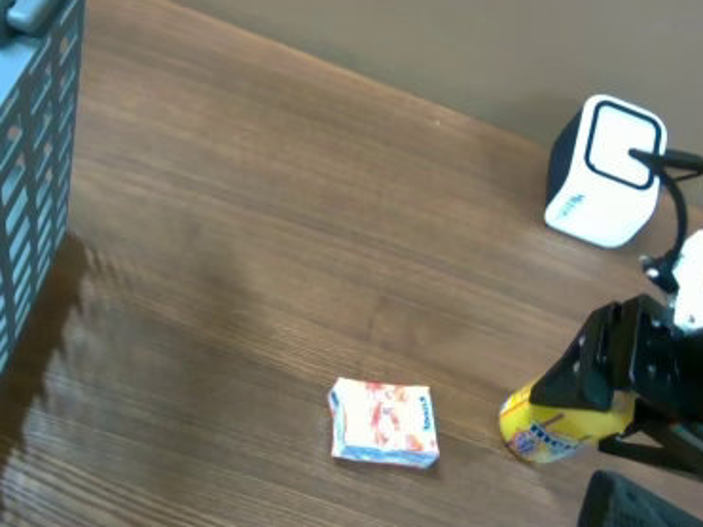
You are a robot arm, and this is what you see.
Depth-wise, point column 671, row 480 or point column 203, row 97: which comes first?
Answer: point column 671, row 480
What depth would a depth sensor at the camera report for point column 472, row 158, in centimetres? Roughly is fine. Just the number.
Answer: 67
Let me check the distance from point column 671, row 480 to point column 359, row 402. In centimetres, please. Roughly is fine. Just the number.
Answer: 28
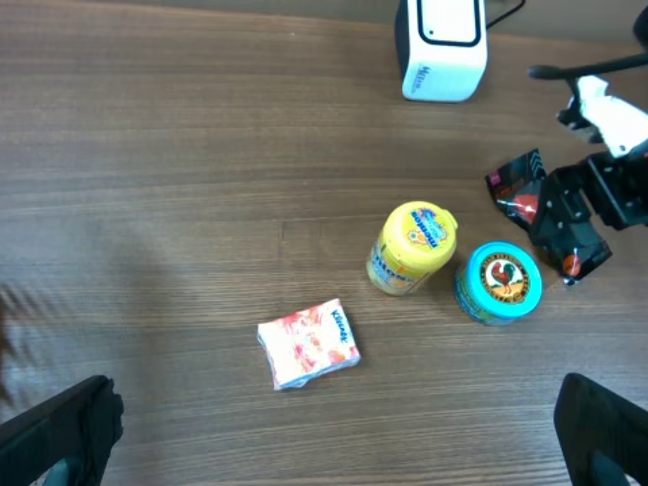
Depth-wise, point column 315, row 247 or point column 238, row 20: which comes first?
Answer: point column 315, row 247
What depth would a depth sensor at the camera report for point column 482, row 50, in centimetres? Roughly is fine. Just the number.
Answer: 46
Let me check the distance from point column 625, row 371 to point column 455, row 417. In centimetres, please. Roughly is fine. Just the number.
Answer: 18
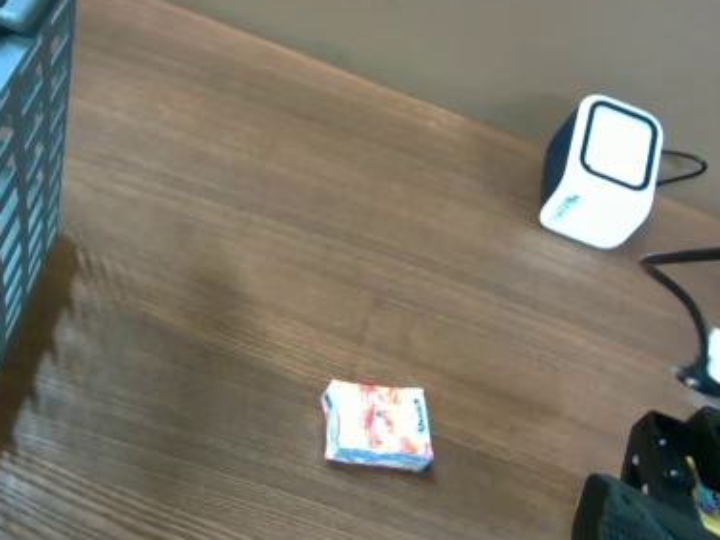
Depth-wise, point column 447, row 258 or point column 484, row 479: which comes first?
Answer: point column 484, row 479
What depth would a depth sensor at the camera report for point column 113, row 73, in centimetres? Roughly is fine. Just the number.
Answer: 58
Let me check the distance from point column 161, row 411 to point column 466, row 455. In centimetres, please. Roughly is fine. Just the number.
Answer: 23
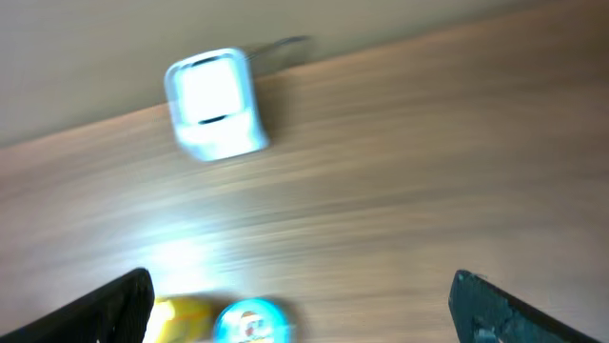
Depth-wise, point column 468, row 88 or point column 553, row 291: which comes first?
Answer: point column 553, row 291
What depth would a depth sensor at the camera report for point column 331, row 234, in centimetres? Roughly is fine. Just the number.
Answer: 38
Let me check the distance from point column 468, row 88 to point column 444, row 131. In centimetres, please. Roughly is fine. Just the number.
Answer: 7
